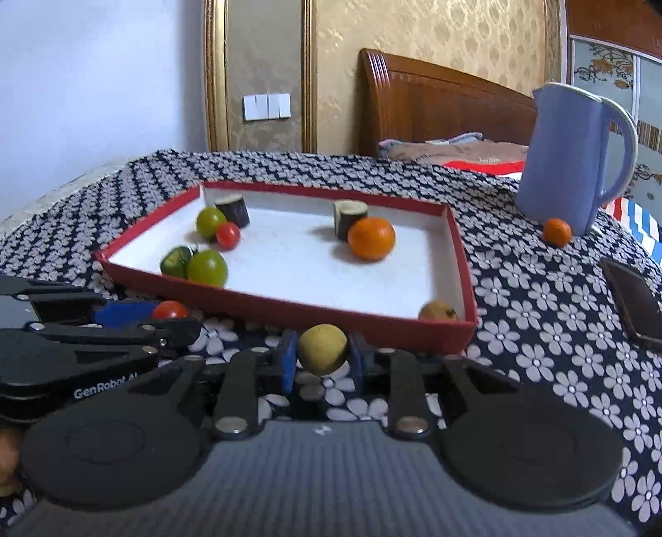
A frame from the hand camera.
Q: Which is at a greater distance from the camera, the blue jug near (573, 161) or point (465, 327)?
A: blue jug near (573, 161)
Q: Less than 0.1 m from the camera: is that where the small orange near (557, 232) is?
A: No.
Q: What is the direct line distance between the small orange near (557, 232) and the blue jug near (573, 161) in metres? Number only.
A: 0.13
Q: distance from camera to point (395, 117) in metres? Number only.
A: 1.17
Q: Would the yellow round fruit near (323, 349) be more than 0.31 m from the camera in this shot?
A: No.
